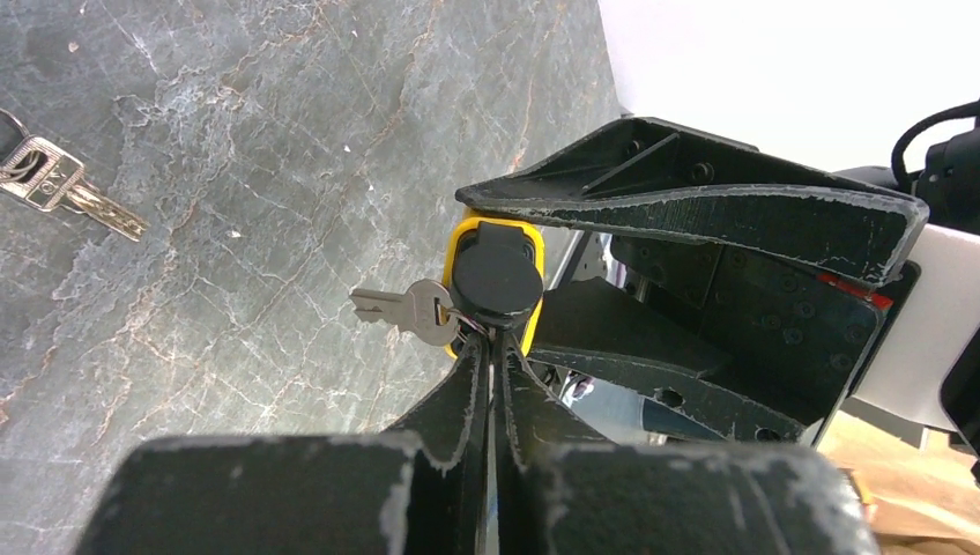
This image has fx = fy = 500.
<question>How far must you still advance to be level with the silver key located at (416,311) (centimetres)?</question>
<answer>0.9</answer>
<question>how much do we shift the wrist sideways to center the fingers on the silver key located at (416,311)
Give it in centimetres. Count left as positive.</question>
<answer>+2.3</answer>
